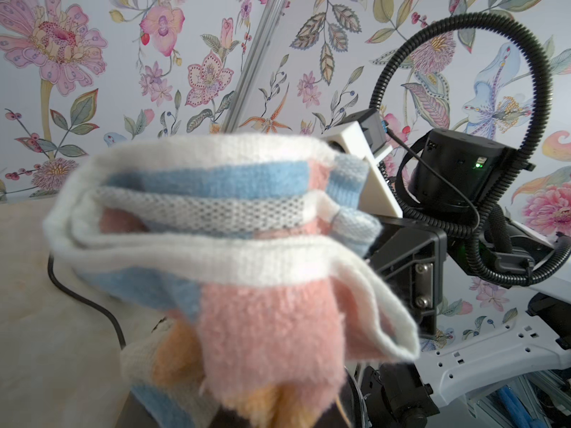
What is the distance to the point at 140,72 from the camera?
524 mm

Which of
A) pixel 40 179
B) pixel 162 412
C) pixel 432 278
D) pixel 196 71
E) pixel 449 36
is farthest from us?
pixel 196 71

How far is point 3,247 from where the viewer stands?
0.381 metres

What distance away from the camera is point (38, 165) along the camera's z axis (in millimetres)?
471

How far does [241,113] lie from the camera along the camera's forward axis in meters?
0.843

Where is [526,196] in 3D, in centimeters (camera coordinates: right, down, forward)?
(53.7, -3.7, 55.1)

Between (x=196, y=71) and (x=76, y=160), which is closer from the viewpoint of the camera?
(x=76, y=160)

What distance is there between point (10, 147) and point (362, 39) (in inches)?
31.59

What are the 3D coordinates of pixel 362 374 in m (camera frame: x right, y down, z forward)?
(0.162, 0.319, 0.522)

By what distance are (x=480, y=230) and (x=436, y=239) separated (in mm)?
108

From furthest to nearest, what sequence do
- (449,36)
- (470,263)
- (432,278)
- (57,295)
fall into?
(449,36)
(57,295)
(470,263)
(432,278)

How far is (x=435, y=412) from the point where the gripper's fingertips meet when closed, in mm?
352

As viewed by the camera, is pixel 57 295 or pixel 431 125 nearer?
pixel 57 295

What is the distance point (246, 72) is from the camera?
2.534 feet

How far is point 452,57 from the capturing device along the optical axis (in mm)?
557

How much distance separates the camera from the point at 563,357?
33.6cm

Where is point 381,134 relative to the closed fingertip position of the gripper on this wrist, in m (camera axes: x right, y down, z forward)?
(0.074, -0.104, 0.083)

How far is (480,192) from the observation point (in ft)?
0.687

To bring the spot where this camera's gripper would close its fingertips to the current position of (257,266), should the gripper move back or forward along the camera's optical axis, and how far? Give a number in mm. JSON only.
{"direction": "back", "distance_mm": 45}

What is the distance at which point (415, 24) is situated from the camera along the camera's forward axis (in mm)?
575

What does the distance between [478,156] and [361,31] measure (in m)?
0.594

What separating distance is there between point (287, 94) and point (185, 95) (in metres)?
0.305

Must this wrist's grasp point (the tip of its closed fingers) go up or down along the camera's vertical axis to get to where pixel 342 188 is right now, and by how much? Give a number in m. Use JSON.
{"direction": "up", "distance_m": 0.055}

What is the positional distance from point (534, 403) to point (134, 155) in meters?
1.253

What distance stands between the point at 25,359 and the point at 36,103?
0.398 meters

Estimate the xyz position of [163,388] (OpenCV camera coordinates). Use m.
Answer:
(-0.034, 0.045, 0.066)

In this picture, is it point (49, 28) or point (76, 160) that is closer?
point (49, 28)
